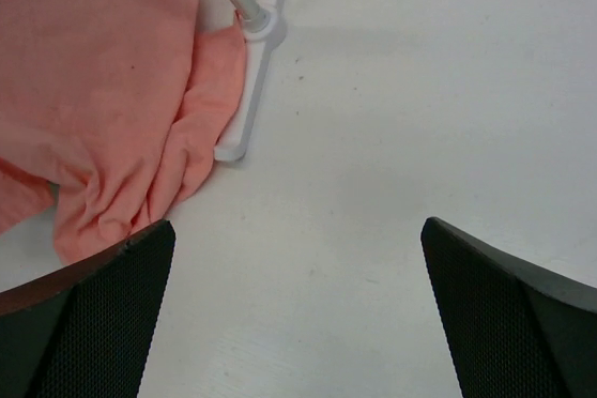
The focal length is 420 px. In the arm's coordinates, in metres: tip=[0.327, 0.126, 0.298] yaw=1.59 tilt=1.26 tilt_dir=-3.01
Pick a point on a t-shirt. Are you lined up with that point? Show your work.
T-shirt: pixel (59, 66)
Spot straight below the gripper: (399, 290)
Error right in the picture: about -0.330 m
Error up in the picture: about 0.230 m
Picture right, in the arm's axes = (cos(yaw), sin(yaw)) = (cos(1.59), sin(1.59)) = (-0.019, 1.000)
Picture up, in the arm's axes = (-sin(yaw), cos(yaw)) = (-1.000, -0.019)
Move = error right * picture right + error up * picture up = -0.330 * (-0.019, 1.000) + 0.230 * (-1.000, -0.019) = (-0.224, -0.334) m
Target = tip + move = (0.327, 0.126) + (-0.224, -0.334) = (0.103, -0.208) m
Distance to move = sqrt((-0.224)^2 + (-0.334)^2) = 0.402 m
Lined up (within 0.02 m)? 0.402 >= 0.02, so no
